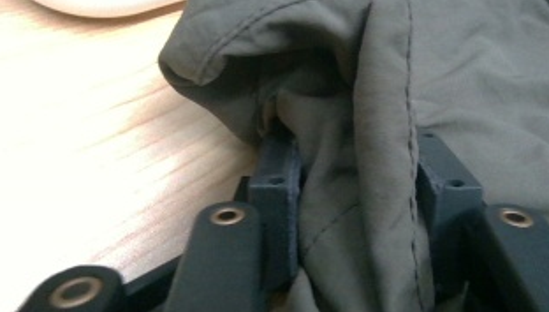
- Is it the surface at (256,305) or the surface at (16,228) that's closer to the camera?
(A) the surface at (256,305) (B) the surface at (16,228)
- (A)
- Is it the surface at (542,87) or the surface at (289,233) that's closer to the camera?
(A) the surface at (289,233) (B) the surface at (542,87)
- (A)
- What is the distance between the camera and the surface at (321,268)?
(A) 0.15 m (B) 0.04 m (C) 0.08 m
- (C)
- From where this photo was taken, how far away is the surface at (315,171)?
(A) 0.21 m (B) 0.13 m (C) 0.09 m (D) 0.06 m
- (C)
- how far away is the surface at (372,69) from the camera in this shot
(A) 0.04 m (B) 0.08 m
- (B)
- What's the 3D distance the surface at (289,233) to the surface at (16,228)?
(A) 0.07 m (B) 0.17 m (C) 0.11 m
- (A)
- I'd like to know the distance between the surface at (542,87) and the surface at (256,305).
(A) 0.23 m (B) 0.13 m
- (B)
